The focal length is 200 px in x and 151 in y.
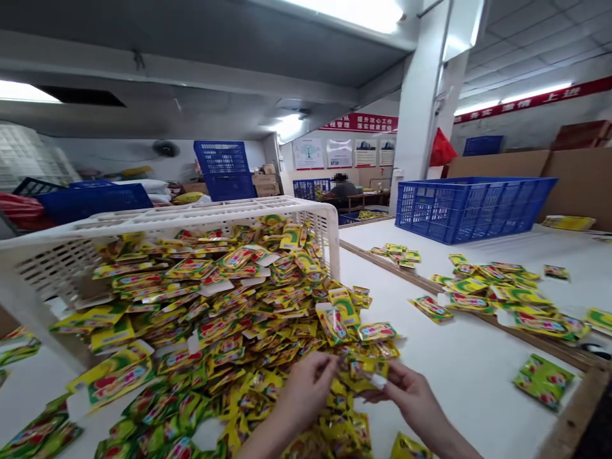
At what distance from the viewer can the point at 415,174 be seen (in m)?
1.80

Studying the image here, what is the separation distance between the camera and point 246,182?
2.46 meters

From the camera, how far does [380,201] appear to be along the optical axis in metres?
4.53

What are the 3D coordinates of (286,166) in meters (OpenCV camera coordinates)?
(-0.476, -2.104, 5.084)

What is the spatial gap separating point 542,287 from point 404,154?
1.66 meters

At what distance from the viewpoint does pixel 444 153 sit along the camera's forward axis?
63.93 inches

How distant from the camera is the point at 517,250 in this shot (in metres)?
0.88

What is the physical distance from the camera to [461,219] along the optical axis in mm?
1002

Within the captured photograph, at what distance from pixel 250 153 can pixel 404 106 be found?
474.4 centimetres

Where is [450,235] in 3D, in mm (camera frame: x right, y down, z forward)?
(801, 43, 1058)

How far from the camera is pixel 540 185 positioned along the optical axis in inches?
40.52

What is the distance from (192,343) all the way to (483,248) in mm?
1309

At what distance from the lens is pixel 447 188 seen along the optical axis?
0.99 meters

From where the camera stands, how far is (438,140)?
161.4 centimetres

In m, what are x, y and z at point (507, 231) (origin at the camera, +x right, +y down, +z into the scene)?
(1.273, 0.017, 1.183)
